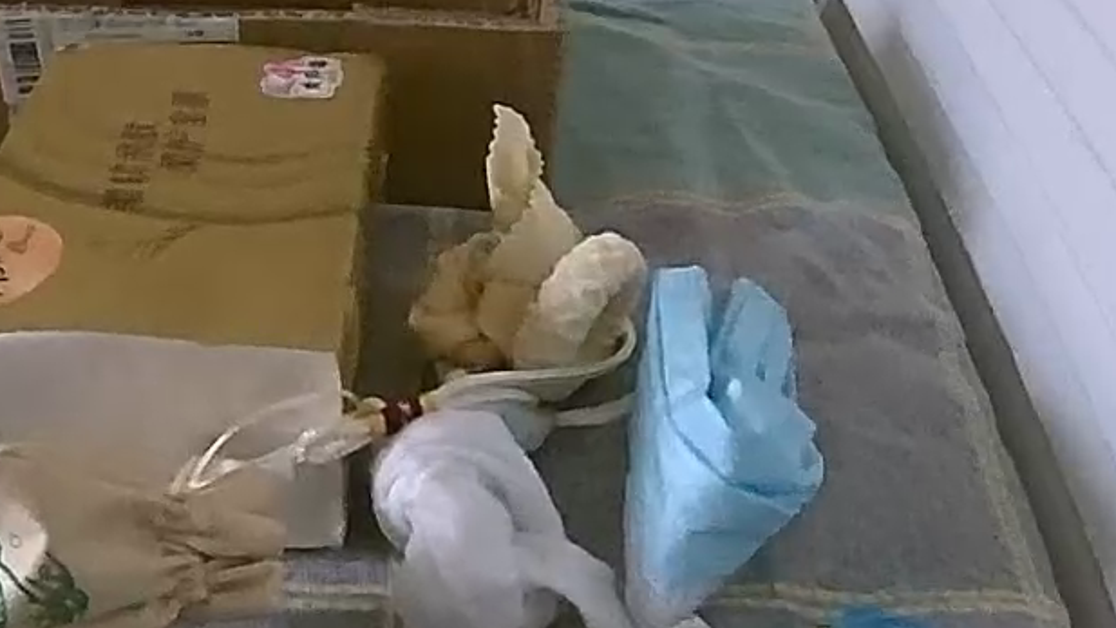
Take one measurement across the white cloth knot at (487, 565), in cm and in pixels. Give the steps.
True size ≈ 3.9 cm
Endpoints: (405, 625), (559, 514)
Apparent size = √((559 − 405)² + (625 − 514)²) = 190 px
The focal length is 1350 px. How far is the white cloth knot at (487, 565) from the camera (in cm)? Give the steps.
Depth = focal length × true size / apparent size = 1350 × 3.9 / 190 = 27.7 cm
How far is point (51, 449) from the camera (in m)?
0.271
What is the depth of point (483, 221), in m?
0.399
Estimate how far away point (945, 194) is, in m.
0.452
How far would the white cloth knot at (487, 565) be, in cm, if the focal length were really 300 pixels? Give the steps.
Depth = focal length × true size / apparent size = 300 × 3.9 / 190 = 6.2 cm
